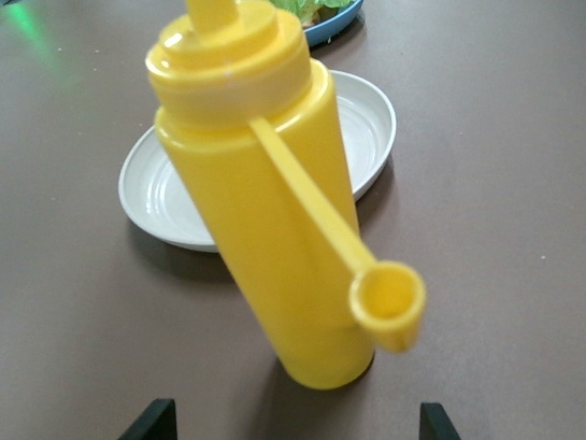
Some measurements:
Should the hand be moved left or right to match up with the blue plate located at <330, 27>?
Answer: right
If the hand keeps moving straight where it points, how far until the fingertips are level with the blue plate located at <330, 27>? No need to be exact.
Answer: ~28 cm
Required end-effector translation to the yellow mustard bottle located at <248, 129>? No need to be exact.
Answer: left by 1 cm, then up by 10 cm, then back by 6 cm
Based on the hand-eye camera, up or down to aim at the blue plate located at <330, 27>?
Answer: up
